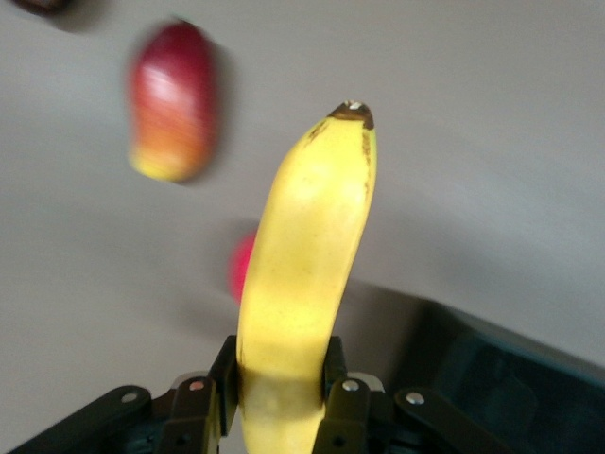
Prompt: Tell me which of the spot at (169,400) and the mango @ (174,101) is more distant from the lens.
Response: The mango @ (174,101), it's more distant.

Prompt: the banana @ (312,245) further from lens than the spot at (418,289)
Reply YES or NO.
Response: NO.

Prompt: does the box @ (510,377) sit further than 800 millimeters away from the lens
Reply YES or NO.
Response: NO.

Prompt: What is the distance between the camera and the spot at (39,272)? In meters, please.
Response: I'd say 0.342 meters.

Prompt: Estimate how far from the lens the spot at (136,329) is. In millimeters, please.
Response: Roughly 350 millimeters from the viewpoint.

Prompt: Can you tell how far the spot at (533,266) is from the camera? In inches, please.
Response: The spot at (533,266) sits about 13.4 inches away.

